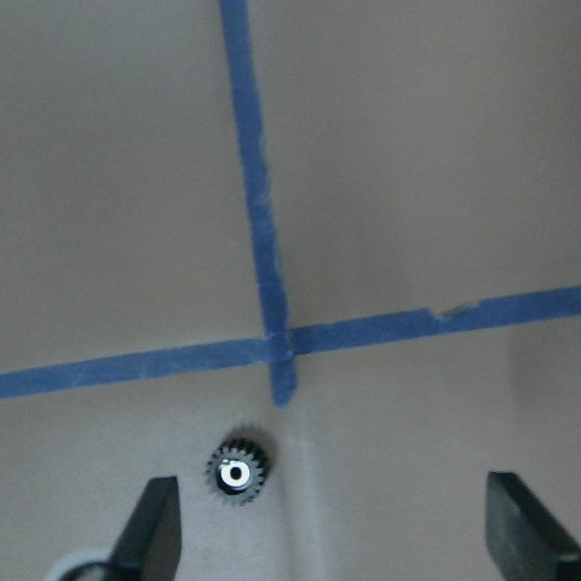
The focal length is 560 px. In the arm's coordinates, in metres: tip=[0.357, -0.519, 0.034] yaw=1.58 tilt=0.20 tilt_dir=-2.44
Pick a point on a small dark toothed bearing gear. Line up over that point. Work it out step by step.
Small dark toothed bearing gear: pixel (239, 465)
Where the gripper would land: (337, 454)
Offset right in the image ≈ -0.036 m
Offset up in the image ≈ -0.005 m
Image right, in the arm's axes = (cos(yaw), sin(yaw)) = (cos(1.58), sin(1.58)) = (-0.009, 1.000)
Image up, in the arm's axes = (-sin(yaw), cos(yaw)) = (-1.000, -0.009)
Move = offset right × image right + offset up × image up = -0.036 × (-0.009, 1.000) + (-0.005) × (-1.000, -0.009) = (0.005, -0.036) m
New position = tip + move = (0.357, -0.519) + (0.005, -0.036) = (0.362, -0.555) m
Distance to move = √(0.005² + (-0.036)²) = 0.036 m
Already lined up (within 0.02 m)? 0.036 ≥ 0.02, so no
